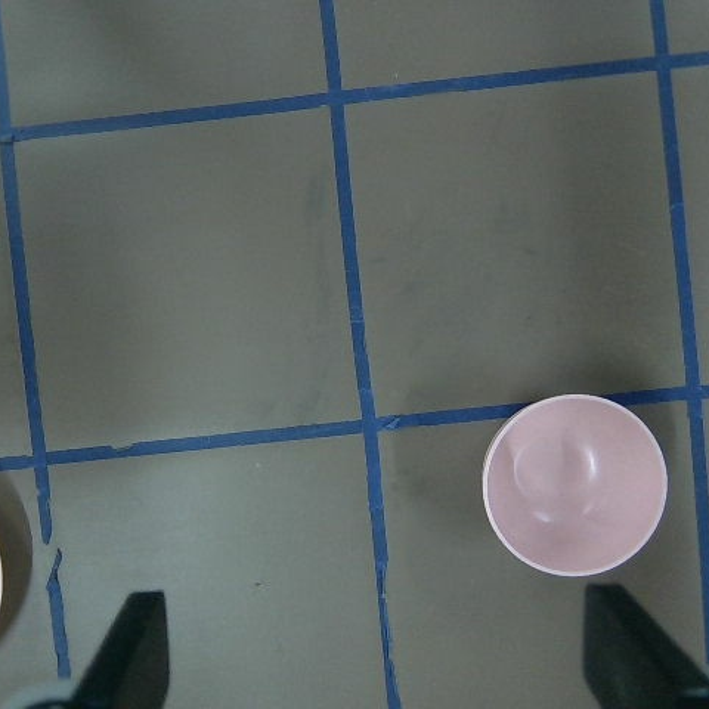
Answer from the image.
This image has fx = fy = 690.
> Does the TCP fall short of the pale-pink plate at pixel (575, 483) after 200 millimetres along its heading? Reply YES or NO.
YES
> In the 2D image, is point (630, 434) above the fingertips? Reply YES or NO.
YES
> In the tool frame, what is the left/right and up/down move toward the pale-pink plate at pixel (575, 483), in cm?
right 16.8 centimetres and down 6.8 centimetres
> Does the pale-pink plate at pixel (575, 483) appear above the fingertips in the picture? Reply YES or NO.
YES
